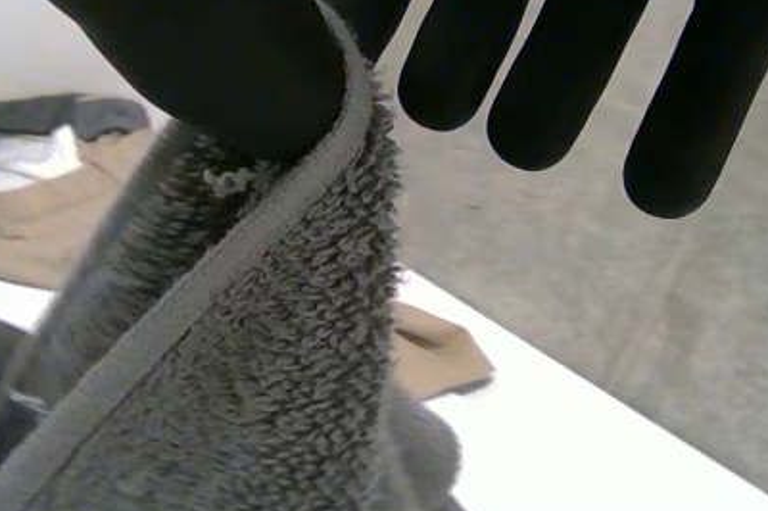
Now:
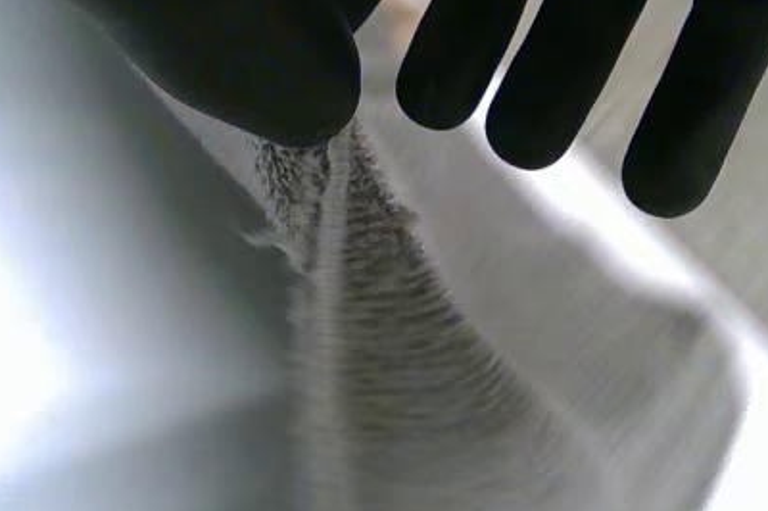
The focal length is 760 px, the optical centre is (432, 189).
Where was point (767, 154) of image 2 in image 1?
out of view
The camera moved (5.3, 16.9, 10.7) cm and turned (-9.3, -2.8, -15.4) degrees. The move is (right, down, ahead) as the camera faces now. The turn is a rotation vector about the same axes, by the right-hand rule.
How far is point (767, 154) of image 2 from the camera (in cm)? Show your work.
Match in image 1: out of view, so can't triangulate
Depth by eye: about 57.0 cm
